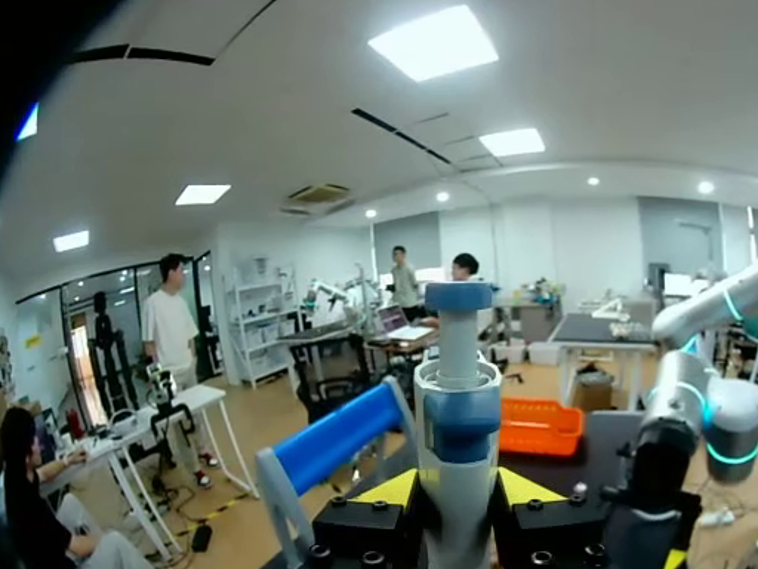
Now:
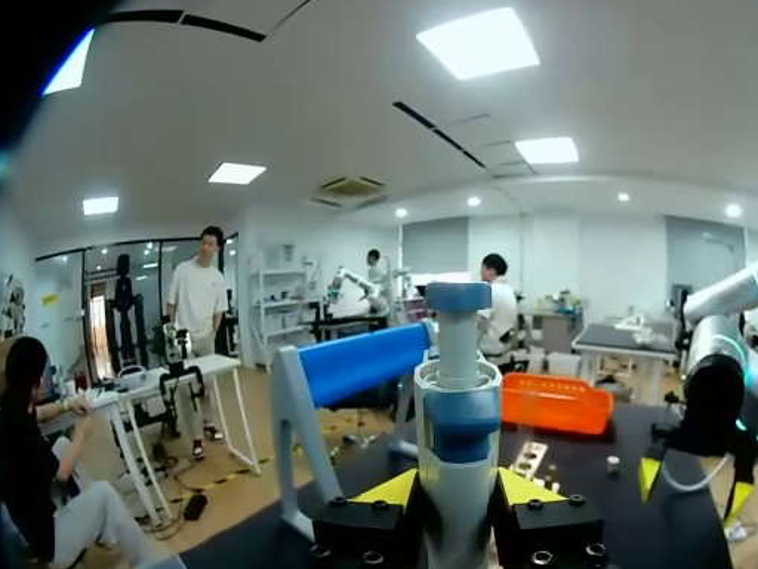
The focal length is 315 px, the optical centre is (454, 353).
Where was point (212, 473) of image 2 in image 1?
[212, 501]
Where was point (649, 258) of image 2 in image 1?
[623, 239]
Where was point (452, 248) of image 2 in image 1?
[425, 243]
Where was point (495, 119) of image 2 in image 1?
[456, 117]
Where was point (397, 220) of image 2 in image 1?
[367, 220]
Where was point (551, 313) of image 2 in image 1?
[528, 303]
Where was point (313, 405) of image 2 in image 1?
[296, 495]
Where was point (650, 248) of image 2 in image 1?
[624, 229]
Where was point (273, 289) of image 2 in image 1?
[250, 304]
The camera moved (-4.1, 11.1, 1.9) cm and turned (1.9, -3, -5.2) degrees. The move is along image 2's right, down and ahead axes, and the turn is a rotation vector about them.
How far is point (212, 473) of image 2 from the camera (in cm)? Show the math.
In image 1: (212, 501)
Lens distortion: too large to triangulate
Depth ~ 153.1 cm
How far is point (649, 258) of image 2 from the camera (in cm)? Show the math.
In image 1: (623, 239)
Lens distortion: too large to triangulate
Depth ~ 444.9 cm
